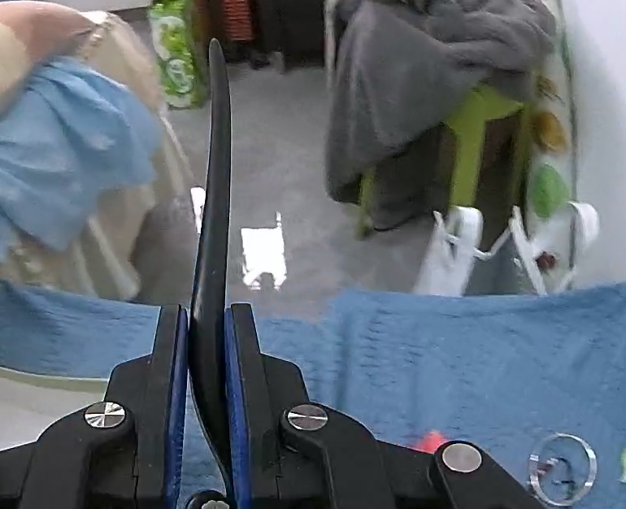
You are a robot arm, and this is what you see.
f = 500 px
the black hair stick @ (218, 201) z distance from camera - 13.9 centimeters
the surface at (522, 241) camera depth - 69.6 centimeters
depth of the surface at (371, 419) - 39.6 centimeters
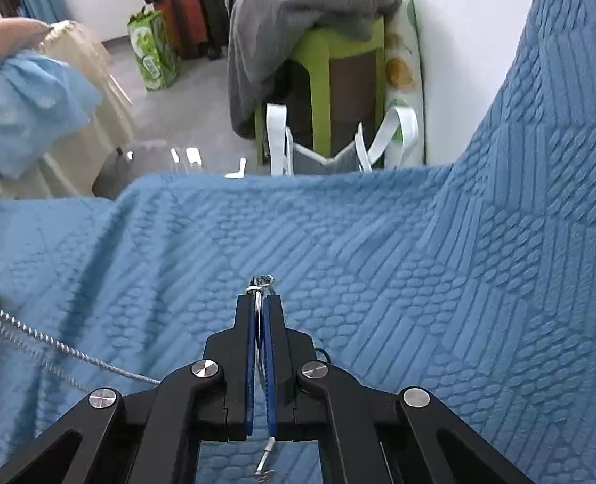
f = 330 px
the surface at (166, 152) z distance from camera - 100.8 centimeters
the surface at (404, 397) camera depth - 7.1 centimeters
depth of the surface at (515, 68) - 18.9 centimeters
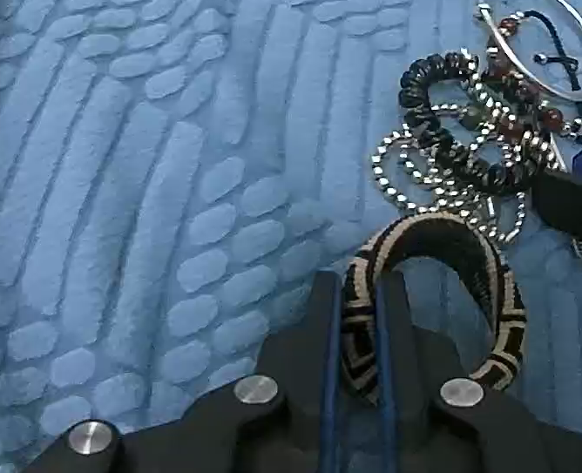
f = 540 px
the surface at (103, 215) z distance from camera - 12.3 centimeters
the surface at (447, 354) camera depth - 9.4 centimeters
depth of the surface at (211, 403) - 8.1 centimeters
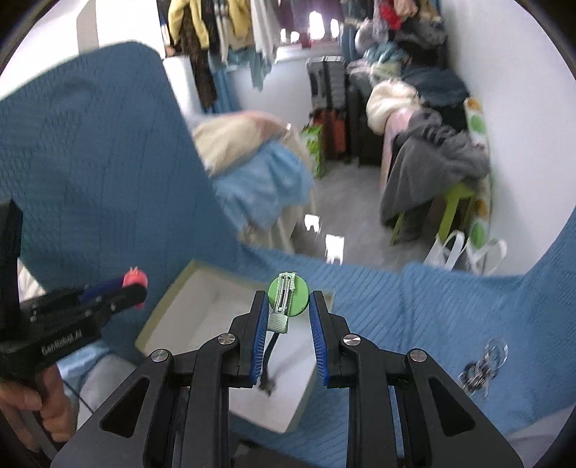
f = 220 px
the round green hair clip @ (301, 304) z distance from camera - 11.9 centimeters
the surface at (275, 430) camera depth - 15.8 centimeters
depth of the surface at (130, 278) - 16.4 centimeters
